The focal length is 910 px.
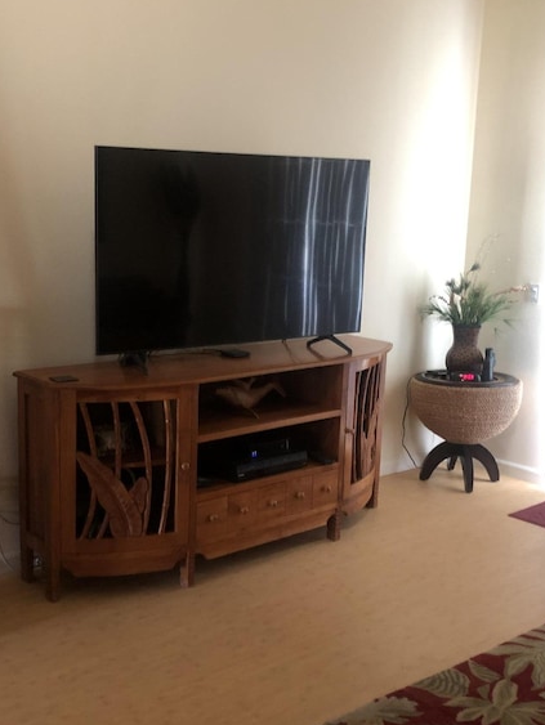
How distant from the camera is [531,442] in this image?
4553 millimetres

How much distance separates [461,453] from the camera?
4315 millimetres

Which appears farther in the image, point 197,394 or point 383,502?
point 383,502

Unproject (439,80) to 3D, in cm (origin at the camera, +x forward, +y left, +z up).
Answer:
(441, -79, 134)

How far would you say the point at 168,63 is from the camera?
3320 millimetres

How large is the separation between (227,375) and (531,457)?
2088mm

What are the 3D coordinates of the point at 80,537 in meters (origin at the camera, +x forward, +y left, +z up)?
(2.91, 0.62, -0.57)

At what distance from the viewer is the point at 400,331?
446 centimetres

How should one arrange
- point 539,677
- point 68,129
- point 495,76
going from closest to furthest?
point 539,677
point 68,129
point 495,76

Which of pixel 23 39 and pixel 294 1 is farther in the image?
pixel 294 1

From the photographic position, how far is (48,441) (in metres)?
2.81

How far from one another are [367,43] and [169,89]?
3.71 feet

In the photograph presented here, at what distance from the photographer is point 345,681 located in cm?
252

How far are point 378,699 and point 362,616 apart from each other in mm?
520

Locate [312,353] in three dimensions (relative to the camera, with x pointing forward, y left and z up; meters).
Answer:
(3.55, -0.15, 0.03)

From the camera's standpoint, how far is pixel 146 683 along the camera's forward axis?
2.47 meters

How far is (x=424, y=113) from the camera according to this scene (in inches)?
172

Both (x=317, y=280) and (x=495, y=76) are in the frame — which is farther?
(x=495, y=76)

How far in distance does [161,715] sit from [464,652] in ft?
3.12

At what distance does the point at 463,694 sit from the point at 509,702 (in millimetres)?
120

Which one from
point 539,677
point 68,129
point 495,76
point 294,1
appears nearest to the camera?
point 539,677

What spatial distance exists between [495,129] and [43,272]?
100 inches

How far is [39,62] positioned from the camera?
2.99 m
